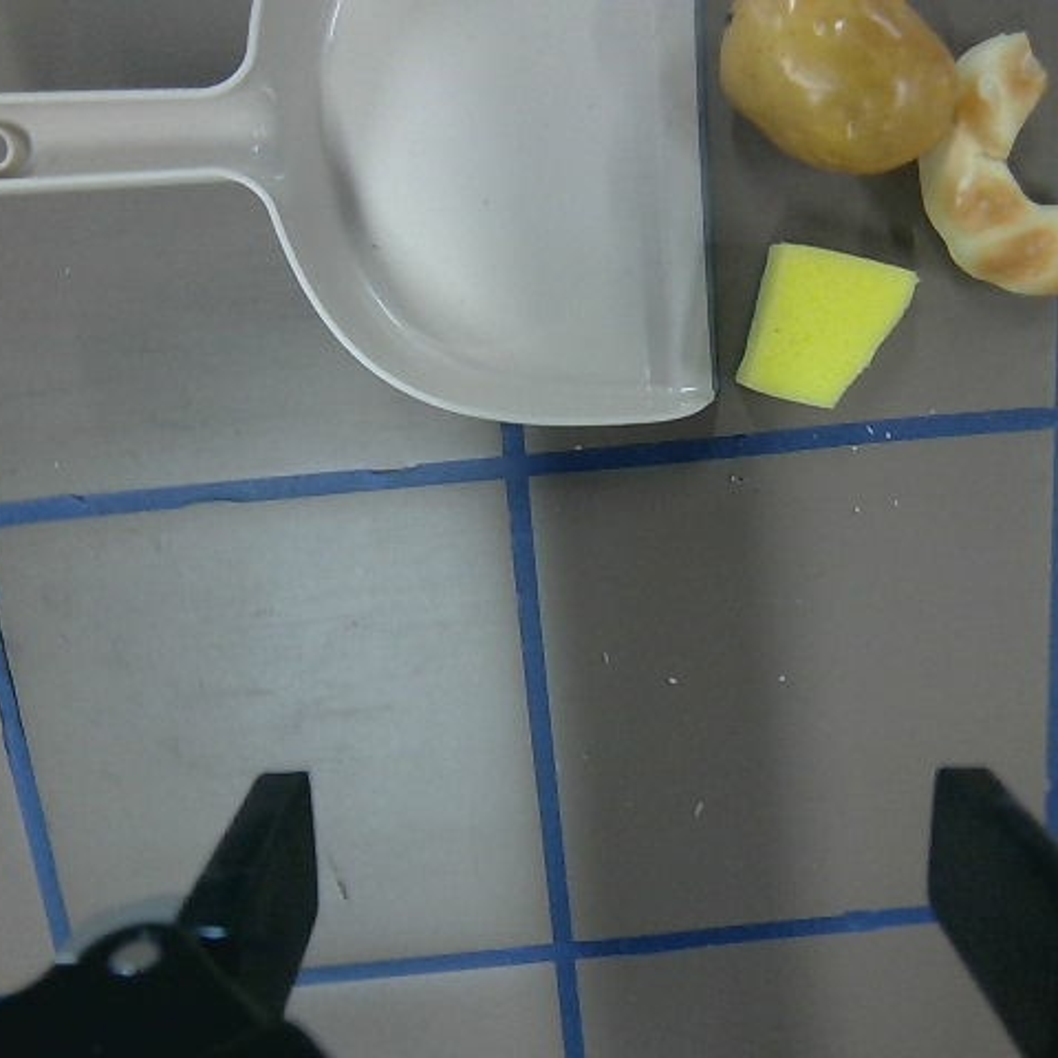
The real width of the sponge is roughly 51 millimetres.
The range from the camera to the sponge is 407 millimetres.
